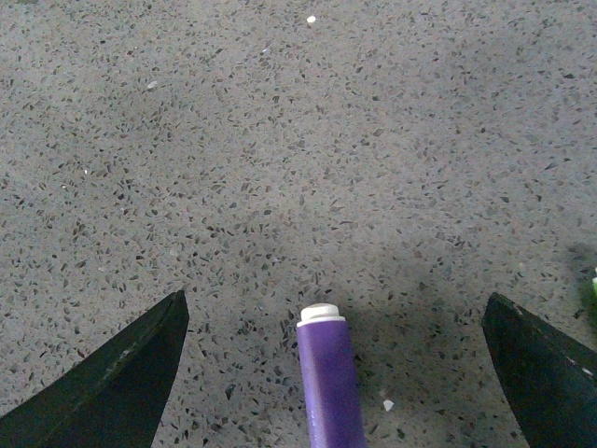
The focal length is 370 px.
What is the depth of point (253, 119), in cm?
15.4
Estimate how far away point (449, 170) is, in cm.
13.6
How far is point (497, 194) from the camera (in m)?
0.13
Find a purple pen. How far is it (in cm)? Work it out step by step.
Pixel: (334, 420)
Endpoints: (303, 381), (356, 373)
Apparent size = sqrt((356 - 303)^2 + (381 - 373)^2) = 54 px
Actual size: about 1.5 cm
Depth = focal length * actual size / apparent size = 370 * 1.5 / 54 = 10.3 cm
